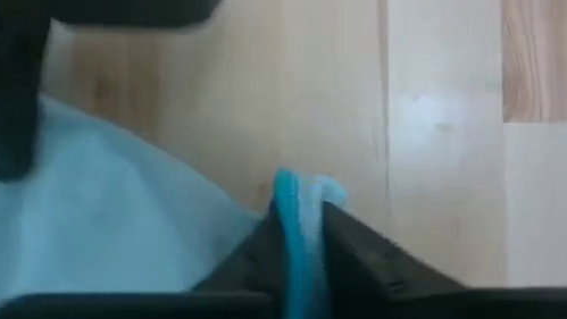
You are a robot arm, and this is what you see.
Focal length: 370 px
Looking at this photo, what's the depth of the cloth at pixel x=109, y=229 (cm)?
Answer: 14.8cm or so.
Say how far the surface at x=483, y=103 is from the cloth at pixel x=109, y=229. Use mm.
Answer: Estimated: 158mm.
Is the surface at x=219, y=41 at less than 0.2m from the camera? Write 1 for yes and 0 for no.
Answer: 1
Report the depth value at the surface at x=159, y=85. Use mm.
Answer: 153mm.
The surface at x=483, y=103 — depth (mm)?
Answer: Roughly 146mm from the viewpoint.
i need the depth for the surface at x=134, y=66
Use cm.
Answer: About 15.4cm.
